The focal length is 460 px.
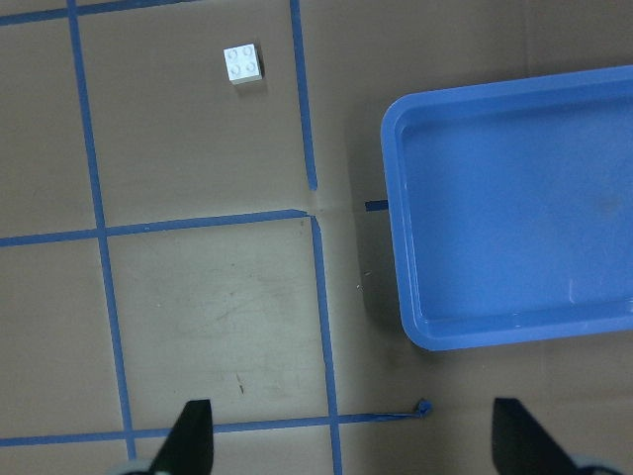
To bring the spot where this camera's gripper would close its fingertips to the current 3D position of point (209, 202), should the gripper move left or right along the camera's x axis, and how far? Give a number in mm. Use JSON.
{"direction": "left", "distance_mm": 137}

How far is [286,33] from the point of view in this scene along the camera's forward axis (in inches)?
19.43

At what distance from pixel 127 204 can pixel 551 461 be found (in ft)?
1.638

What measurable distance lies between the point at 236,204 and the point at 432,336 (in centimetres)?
25.7

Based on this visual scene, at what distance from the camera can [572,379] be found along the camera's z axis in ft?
1.679

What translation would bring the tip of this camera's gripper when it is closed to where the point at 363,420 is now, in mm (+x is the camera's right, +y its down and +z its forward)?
(37, 152, 366)

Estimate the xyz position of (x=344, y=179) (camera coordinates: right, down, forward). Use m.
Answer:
(0.026, -0.063, 0.504)

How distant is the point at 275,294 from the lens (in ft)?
1.702

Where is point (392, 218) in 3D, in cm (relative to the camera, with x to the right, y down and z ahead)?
(7.4, -1.9, 47.3)

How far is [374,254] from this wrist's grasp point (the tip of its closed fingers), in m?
0.355

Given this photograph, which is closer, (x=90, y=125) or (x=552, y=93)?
(x=552, y=93)

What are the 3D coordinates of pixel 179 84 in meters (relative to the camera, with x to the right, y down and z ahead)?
(-0.156, -0.167, 0.503)

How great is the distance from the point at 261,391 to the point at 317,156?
0.276 m

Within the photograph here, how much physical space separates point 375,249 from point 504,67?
0.238 m

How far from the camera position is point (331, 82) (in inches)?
19.52

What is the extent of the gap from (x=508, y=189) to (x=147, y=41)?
425 mm

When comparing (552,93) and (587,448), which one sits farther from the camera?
(587,448)

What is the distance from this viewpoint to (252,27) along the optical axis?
495mm

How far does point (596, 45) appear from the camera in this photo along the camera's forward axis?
0.479 m

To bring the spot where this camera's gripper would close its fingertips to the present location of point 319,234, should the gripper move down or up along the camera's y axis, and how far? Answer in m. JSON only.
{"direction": "up", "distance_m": 0.061}

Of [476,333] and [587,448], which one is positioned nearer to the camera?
[476,333]

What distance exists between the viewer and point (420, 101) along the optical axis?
0.462 metres

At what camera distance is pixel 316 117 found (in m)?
0.500

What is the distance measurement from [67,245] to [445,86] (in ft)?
1.506

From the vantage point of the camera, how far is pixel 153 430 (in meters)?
0.540
